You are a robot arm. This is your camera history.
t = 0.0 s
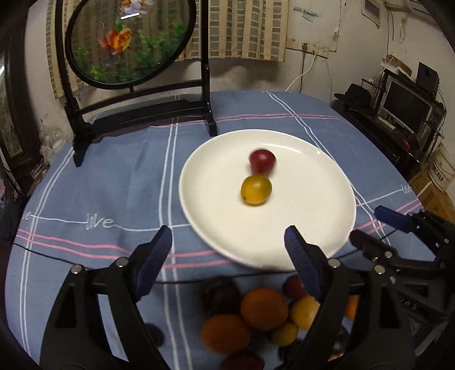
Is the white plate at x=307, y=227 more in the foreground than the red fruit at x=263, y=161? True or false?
True.
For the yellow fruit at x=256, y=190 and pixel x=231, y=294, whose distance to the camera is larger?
The yellow fruit at x=256, y=190.
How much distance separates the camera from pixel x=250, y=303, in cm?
12.3cm.
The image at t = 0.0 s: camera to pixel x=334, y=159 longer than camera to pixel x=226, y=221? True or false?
True.
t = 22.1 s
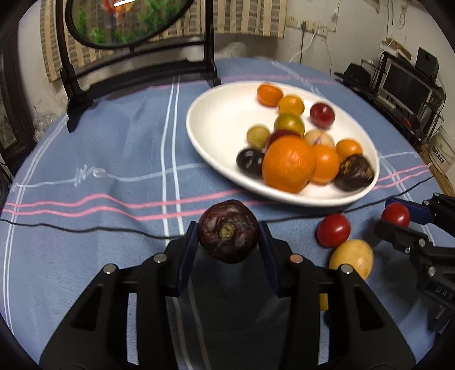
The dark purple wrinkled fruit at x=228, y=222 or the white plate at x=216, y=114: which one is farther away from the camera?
The white plate.
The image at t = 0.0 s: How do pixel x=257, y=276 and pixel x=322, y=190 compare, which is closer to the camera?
Pixel x=257, y=276.
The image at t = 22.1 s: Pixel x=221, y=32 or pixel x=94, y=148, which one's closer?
Pixel x=94, y=148.
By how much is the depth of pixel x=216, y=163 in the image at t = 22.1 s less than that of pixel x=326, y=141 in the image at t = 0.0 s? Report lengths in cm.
20.3cm.
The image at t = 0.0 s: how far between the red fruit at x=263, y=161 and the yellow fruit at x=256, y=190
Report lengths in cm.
5.2cm.
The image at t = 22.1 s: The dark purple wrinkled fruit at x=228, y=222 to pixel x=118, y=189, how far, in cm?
12.9cm.
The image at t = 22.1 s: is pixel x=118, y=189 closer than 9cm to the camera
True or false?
False.
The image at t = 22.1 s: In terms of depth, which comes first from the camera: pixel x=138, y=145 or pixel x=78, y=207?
Pixel x=78, y=207.
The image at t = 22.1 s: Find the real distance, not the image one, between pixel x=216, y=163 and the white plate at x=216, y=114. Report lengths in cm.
12.1cm.
